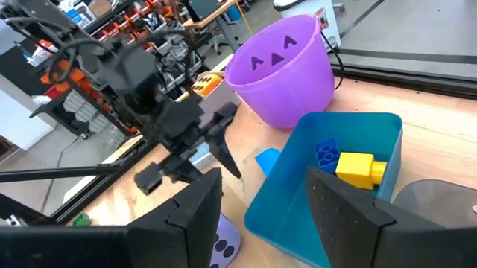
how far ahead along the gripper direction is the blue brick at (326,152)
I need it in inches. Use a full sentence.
The along-axis distance from the fingertips to the blue brick at (326,152) works out to 8.0in.

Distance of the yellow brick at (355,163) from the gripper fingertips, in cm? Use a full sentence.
The Euclidean distance from the gripper fingertips to the yellow brick at (355,163) is 21.5cm.

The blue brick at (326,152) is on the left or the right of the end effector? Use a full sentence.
To bring the tool in line with the blue brick at (326,152), nudge it right.

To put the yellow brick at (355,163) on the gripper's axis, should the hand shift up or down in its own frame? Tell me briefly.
It's down.

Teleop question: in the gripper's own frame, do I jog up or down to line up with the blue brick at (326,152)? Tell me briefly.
It's down in the gripper's frame.

